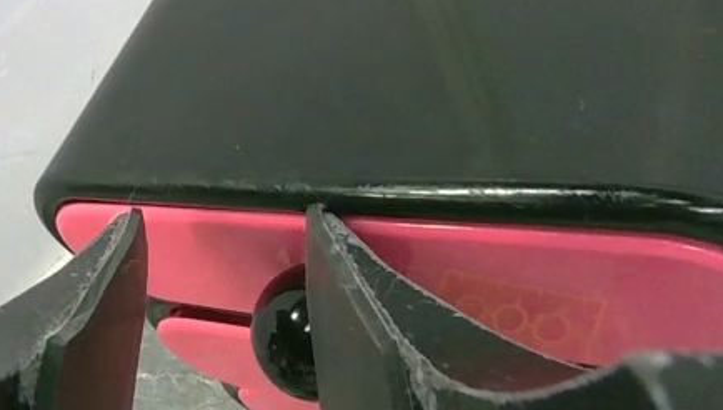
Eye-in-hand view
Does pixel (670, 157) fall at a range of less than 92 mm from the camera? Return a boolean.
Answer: false
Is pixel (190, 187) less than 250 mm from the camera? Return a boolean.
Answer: true
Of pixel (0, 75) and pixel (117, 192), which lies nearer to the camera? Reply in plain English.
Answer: That would be pixel (117, 192).
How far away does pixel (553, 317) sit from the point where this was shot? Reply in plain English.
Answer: Around 154 mm.
